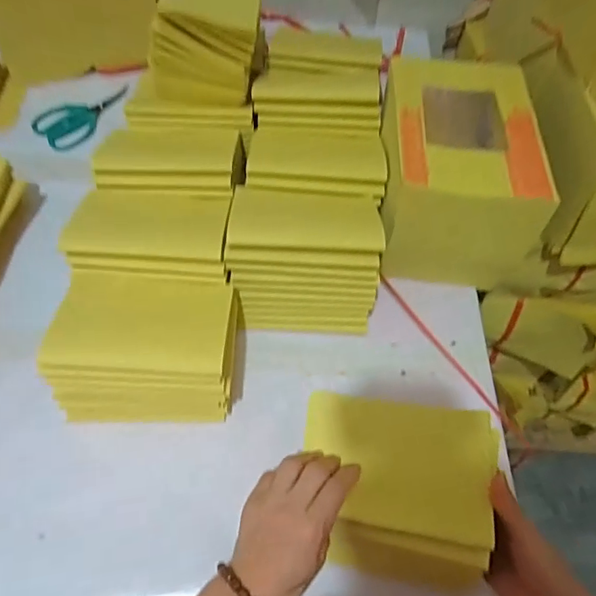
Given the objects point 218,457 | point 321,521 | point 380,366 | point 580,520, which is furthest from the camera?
point 580,520

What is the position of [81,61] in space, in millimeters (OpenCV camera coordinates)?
(-354, -386, 799)

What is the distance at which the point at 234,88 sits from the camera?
2.010 ft

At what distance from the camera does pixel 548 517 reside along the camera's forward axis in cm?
140.4

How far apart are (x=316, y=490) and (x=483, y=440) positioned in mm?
149

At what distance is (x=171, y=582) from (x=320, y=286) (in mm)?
322

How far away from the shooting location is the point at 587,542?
152.1cm

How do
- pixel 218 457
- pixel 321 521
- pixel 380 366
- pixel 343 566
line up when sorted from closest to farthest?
pixel 321 521 → pixel 343 566 → pixel 218 457 → pixel 380 366

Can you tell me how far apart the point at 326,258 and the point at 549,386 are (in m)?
0.730

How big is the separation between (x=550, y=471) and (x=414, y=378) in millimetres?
1114

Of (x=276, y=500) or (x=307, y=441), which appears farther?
(x=307, y=441)

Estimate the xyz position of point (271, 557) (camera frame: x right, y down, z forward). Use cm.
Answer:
(-2.0, 19.0, 35.8)

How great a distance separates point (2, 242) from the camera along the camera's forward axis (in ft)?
1.919

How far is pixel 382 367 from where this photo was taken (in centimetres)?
56.0

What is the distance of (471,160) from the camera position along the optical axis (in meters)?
0.514

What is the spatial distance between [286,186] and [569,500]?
134.7cm

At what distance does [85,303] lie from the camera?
0.460 metres

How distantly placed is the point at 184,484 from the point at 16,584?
157 mm

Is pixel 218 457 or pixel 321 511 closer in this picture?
pixel 321 511

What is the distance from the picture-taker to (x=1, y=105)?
753 millimetres

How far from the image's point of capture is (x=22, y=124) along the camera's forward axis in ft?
2.414

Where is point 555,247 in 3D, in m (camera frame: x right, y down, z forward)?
(0.322, -0.063, 0.612)

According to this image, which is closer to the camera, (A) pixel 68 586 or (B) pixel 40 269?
(A) pixel 68 586
